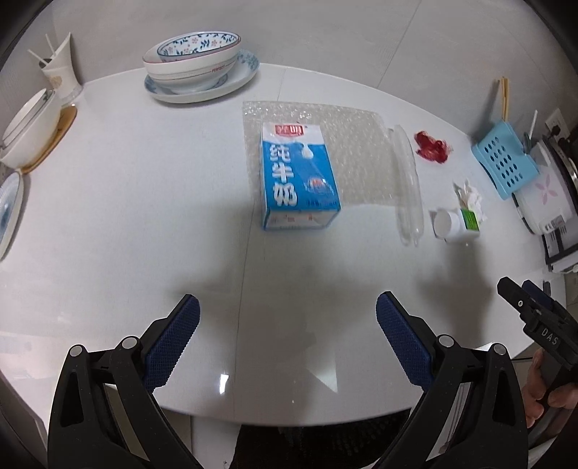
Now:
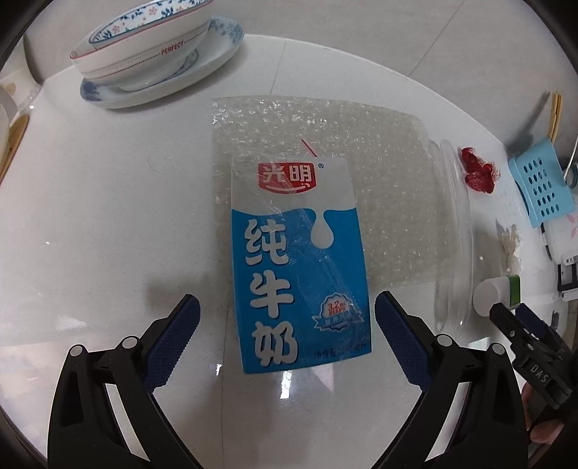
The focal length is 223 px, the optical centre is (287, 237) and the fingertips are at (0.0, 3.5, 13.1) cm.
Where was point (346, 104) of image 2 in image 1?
[324, 106]
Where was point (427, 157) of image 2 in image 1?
[383, 136]
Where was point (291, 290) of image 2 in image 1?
[292, 171]
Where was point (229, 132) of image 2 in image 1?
[254, 120]
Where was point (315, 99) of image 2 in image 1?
[305, 103]
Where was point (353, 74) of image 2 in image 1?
[331, 87]
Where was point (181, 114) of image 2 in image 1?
[221, 110]
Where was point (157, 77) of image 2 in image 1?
[201, 87]
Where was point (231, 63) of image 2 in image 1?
[251, 83]
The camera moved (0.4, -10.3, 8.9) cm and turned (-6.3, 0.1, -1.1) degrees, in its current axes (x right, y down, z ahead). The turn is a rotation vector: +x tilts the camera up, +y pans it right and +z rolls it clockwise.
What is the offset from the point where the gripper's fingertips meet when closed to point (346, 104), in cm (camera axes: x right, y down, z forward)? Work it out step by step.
In image 1: (324, 106)
Lens distortion: too large to triangulate
Depth: about 19.5 cm
Right of the camera: about 6.2 cm
Down from the camera: about -13.8 cm
Offset = (right, down, depth) - fingertips = (6.2, -13.8, 19.5) - (0.0, 3.5, 13.1) = (6.2, -17.3, 6.4) cm
Between the fingers? no
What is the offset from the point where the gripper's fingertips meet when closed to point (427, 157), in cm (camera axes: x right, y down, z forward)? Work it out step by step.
In image 1: (383, 136)
Lens distortion: too large to triangulate
Depth: about 19.8 cm
Right of the camera: about 15.4 cm
Down from the camera: about -8.9 cm
Offset = (right, down, depth) - fingertips = (15.4, -8.9, 19.8) - (0.0, 3.5, 13.1) = (15.4, -12.4, 6.7) cm
Between the fingers? no
